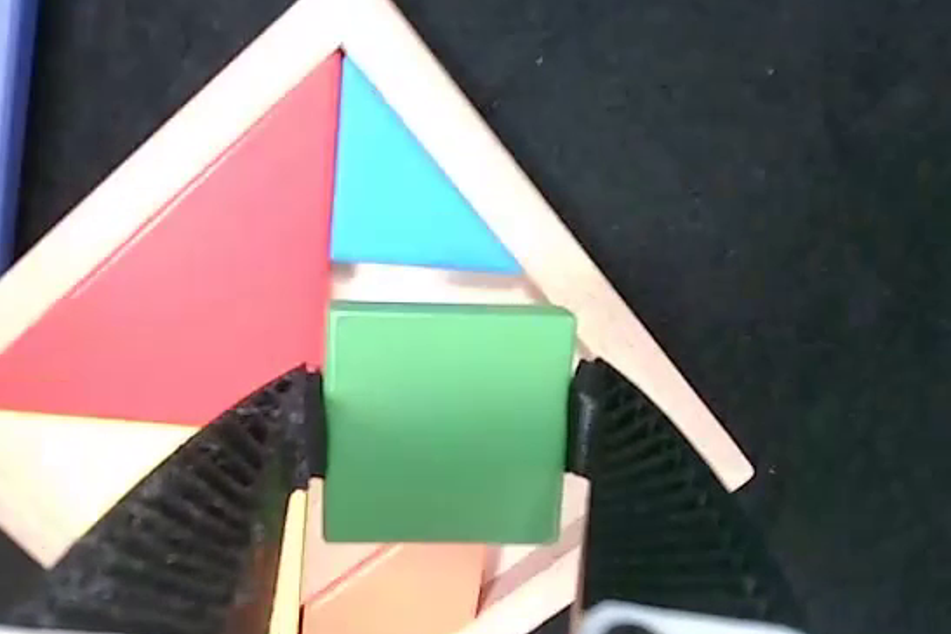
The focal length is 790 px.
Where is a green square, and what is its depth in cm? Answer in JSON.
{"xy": [444, 393], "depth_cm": 12.5}
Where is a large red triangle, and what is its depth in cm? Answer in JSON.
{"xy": [204, 306], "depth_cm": 14.8}
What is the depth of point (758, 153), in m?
0.144
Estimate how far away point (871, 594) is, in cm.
17.3
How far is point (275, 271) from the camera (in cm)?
14.6
